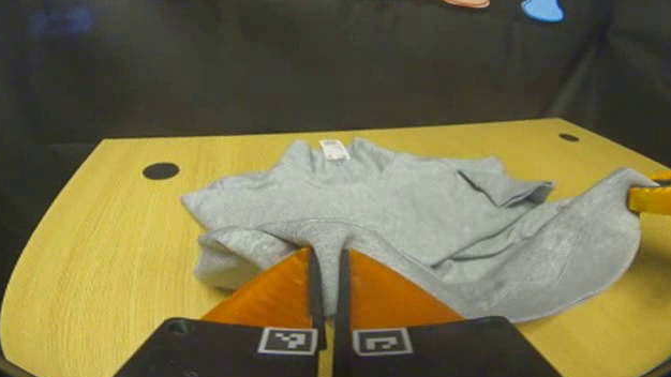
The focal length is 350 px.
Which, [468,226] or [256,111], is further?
[256,111]

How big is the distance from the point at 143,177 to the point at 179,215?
0.398ft

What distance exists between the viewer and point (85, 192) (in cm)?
39.0

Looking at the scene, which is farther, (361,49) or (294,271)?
(361,49)

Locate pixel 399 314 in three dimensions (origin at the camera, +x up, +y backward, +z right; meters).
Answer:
(-0.043, -0.094, 0.018)

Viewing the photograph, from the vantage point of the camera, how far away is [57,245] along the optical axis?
11.50 inches

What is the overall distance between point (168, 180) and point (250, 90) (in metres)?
0.232

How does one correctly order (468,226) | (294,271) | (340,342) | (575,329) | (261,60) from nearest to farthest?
(340,342), (294,271), (575,329), (468,226), (261,60)

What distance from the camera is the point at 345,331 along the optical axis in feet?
0.268

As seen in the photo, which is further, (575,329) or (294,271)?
(575,329)

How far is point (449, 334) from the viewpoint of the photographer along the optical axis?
0.074 meters

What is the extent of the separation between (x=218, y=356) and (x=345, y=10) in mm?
598

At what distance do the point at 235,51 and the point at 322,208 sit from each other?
333mm

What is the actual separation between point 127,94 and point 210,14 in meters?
0.212

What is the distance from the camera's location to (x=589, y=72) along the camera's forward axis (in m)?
0.727

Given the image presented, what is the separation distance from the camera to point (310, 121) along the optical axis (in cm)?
62.8

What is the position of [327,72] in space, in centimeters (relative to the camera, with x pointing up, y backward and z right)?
(23.5, -57.9, -1.5)

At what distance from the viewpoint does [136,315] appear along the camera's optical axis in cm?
24.6

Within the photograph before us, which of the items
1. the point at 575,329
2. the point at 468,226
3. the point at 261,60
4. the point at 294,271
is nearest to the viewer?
the point at 294,271

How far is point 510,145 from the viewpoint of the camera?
64.5cm

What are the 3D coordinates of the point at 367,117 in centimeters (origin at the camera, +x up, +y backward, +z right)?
(15.9, -66.2, 6.3)

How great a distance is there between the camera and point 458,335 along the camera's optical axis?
74 mm

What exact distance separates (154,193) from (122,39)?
0.957 feet
